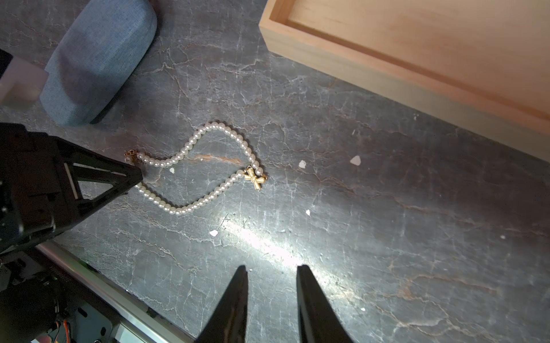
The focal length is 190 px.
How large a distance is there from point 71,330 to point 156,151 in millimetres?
229

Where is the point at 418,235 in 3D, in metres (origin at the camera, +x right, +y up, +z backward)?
(0.128, -0.055, -0.168)

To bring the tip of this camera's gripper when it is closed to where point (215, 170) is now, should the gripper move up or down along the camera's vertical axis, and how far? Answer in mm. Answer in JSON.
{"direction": "up", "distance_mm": 48}

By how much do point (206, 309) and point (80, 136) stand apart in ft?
0.813

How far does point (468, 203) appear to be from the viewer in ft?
0.525

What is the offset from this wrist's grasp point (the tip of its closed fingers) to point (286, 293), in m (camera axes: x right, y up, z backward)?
(0.014, -0.067, -0.097)

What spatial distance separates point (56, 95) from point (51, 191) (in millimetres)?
138

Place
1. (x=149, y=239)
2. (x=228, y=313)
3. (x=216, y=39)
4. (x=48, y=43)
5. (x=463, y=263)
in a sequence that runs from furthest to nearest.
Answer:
1. (x=48, y=43)
2. (x=149, y=239)
3. (x=216, y=39)
4. (x=463, y=263)
5. (x=228, y=313)

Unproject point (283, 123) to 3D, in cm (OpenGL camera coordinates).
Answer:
(1.2, 4.1, -18.9)

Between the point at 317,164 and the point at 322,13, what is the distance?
0.130m

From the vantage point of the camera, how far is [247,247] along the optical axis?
0.652 ft

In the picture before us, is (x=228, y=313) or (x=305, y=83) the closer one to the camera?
(x=228, y=313)

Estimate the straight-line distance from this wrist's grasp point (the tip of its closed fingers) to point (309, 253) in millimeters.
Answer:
102

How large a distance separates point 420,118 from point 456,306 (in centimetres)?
15.2

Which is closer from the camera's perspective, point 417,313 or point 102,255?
point 417,313

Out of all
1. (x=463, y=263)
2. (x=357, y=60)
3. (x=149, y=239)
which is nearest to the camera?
(x=357, y=60)

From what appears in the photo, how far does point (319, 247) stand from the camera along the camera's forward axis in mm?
185

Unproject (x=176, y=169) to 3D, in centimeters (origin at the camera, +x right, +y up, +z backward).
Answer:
(-10.6, -0.2, -21.4)

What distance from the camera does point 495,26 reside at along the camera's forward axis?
15.2 centimetres

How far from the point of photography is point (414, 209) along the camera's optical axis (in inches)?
6.62

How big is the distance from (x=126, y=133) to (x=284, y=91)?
0.188 metres

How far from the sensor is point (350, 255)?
0.179 meters

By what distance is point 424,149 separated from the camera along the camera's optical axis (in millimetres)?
166

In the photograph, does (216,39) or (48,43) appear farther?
(48,43)

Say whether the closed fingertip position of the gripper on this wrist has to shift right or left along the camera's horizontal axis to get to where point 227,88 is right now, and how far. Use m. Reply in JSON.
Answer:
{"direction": "left", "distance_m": 0.046}

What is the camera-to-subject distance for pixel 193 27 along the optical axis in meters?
0.206

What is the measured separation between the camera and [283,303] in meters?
0.193
